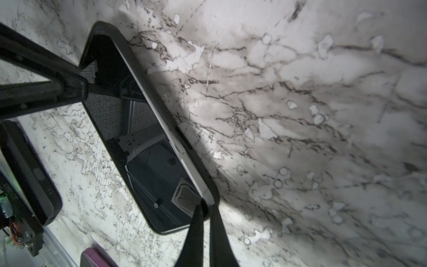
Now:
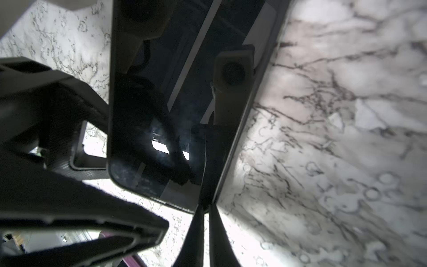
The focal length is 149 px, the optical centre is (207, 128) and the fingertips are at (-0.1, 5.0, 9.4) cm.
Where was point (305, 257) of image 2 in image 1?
[247, 240]
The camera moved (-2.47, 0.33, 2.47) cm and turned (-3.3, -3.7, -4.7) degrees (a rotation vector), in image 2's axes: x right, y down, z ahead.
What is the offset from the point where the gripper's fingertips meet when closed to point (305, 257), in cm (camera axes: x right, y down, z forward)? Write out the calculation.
Match in image 1: (247, 240)
Lens distortion: small
Without the rotation = (247, 240) rotated by (3.3, 3.7, 4.7) degrees = (247, 232)
Shift in x = 247 - 305 = -58 px
Pixels from centre = 247 - 207 = 40 px
Depth = (focal length * move right - pixels from centre * move ahead) / shift = (149 * (-2.47) - 40 * 2.47) / (-58) = (-368.03 - 98.8) / (-58) = -466.83 / (-58) = 8.0 cm
Right of the camera: about 5.3 cm
Down from the camera: about 6.5 cm
From the fingertips = (right, down, depth) - fingertips = (5.3, 6.5, 8.0) - (-0.1, 5.0, 9.4) = (5.4, 1.5, -1.4) cm
Is that point where the fingertips would close? no
